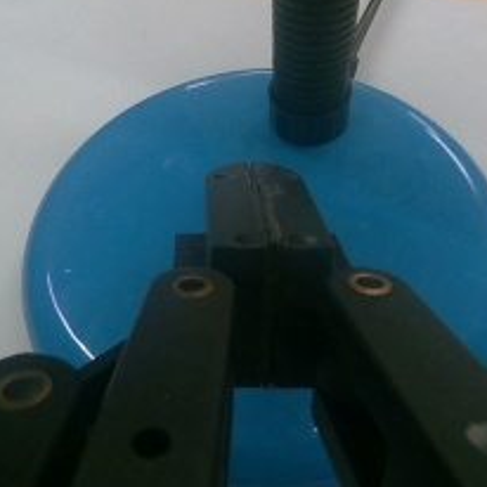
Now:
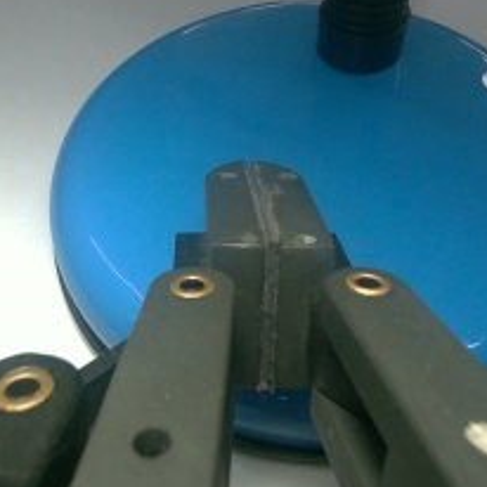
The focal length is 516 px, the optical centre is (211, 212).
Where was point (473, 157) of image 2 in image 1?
[405, 220]
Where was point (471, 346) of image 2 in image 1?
hidden
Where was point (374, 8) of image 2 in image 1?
[316, 88]
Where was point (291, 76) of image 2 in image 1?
[249, 146]
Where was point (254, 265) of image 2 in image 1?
moved
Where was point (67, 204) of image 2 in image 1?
[50, 269]
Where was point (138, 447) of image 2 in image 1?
on the gripper
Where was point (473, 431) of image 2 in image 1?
on the gripper
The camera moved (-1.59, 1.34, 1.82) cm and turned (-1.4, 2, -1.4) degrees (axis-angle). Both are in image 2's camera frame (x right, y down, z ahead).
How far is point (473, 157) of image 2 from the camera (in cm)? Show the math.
Same point in image 1: (405, 220)
Lens distortion: small
Without the rotation = (405, 220) rotated by (1.4, -2, 1.4) degrees = (385, 212)
Shift in x = 385 - 473 = -88 px
Pixels from centre = 385 - 211 = 174 px
Depth = (focal length × move right - pixels from centre × move ahead) / shift = (516 × (-1.59) - 174 × 1.82) / (-88) = (-820.44 - 316.68) / (-88) = -1137.12 / (-88) = 12.9 cm
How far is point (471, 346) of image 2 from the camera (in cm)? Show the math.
Same point in image 1: hidden, so can't triangulate
Estimated depth ≈ 10.1 cm
